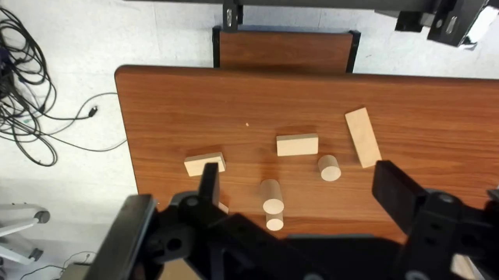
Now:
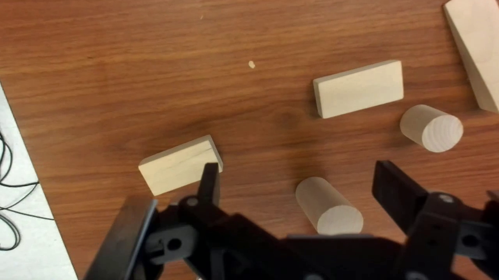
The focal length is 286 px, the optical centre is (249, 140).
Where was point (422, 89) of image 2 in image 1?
[330, 148]
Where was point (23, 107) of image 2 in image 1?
[130, 125]
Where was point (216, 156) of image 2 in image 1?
[222, 162]
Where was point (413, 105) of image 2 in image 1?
[325, 154]
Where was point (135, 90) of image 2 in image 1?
[188, 126]
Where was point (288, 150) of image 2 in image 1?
[260, 164]
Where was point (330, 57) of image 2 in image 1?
[286, 127]
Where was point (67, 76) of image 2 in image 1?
[155, 115]
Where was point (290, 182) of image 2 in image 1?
[259, 179]
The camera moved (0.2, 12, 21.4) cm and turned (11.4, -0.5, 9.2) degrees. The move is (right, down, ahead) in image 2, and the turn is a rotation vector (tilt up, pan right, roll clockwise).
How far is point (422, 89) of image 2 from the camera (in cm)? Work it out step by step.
In image 1: (330, 148)
Lens distortion: small
With the camera's turn undone = (330, 148) rotated by (-11.4, 0.5, -9.2) degrees = (339, 192)
Disparity in y = 192 − 89 = 103 px
Pixels from centre = 192 − 140 = 52 px
Depth = (focal length × move down − pixels from centre × move ahead) ÷ disparity = (286 × 12 − 52 × 21.4) ÷ 103 = (3432 − 1112.8) ÷ 103 = 2319.2 ÷ 103 = 22.5 cm
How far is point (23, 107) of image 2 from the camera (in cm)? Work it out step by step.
In image 1: (130, 125)
Lens distortion: small
With the camera's turn undone = (130, 125) rotated by (-11.4, 0.5, -9.2) degrees = (135, 201)
Disparity in x = 135 − 23 = 112 px
Pixels from centre = 135 − 249 = -114 px
Depth = (focal length × move right − pixels from centre × move ahead) ÷ disparity = (286 × 0.2 − (-114) × 21.4) ÷ 112 = (57.2 − (-2439.6)) ÷ 112 = 2496.8 ÷ 112 = 22.3 cm
